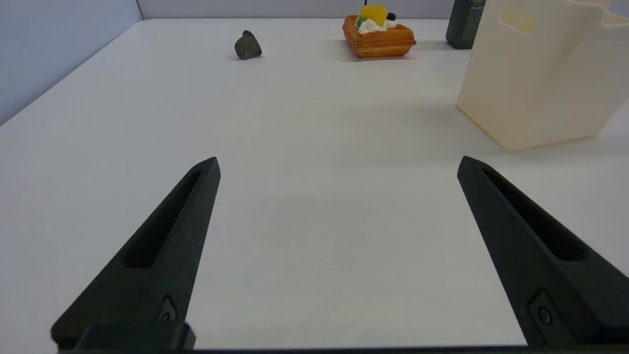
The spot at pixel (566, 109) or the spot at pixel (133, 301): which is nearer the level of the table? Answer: The spot at pixel (566, 109) is lower.
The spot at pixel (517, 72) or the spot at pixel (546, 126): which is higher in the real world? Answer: It's the spot at pixel (517, 72).
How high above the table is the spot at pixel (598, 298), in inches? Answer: It's 4.2 in up.
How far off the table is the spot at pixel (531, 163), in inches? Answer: Its height is 0.0 in.
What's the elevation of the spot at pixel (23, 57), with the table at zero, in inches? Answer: Its height is 1.3 in.
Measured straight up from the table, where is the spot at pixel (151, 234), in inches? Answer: It's 4.0 in up.
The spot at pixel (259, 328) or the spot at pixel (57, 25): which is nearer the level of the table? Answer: The spot at pixel (259, 328) is lower.
